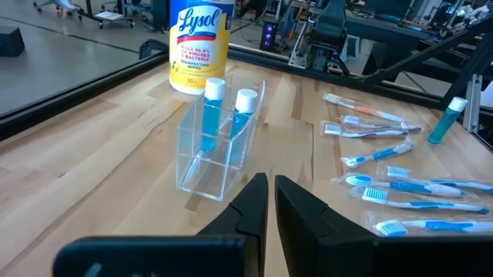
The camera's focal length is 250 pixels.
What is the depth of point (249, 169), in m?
0.336
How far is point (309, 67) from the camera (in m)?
0.708
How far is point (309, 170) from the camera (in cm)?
35.5
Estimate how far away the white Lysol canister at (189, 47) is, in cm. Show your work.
True size ~ 10.4 cm
Endpoints: (169, 47), (227, 47)
Size in the image = 227 - 169 = 58 px
Distance from the camera = focal length * true size / size in the image = 250 * 10.4 / 58 = 44.8 cm
